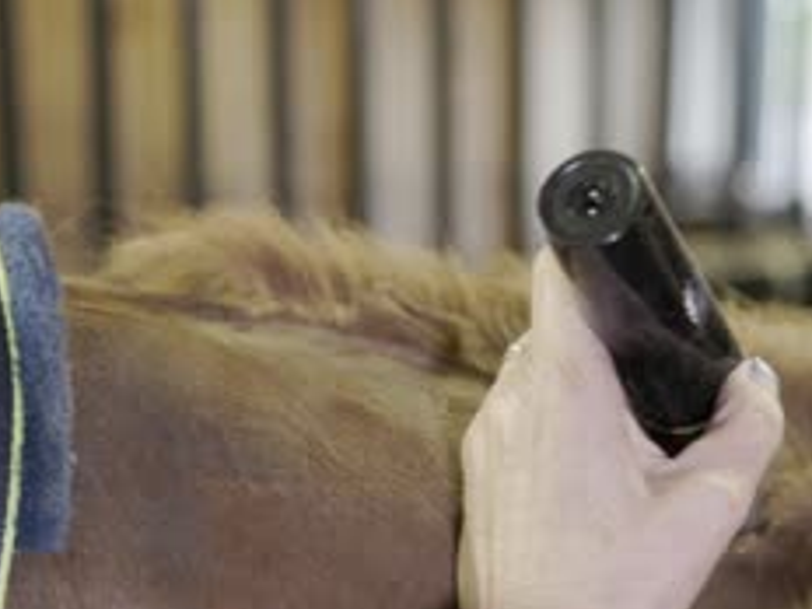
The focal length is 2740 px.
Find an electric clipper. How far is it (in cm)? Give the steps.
Pixel: (638, 292)
Edges: (579, 155), (701, 432)
Span in pixels = sqrt((701 - 579)^2 + (432 - 155)^2) = 303 px
True span ≈ 11.2 cm
Depth = focal length * true span / span in pixels = 2740 * 11.2 / 303 = 101.3 cm
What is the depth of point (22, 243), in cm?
103.9
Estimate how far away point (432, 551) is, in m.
1.085
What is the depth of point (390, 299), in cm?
117.4
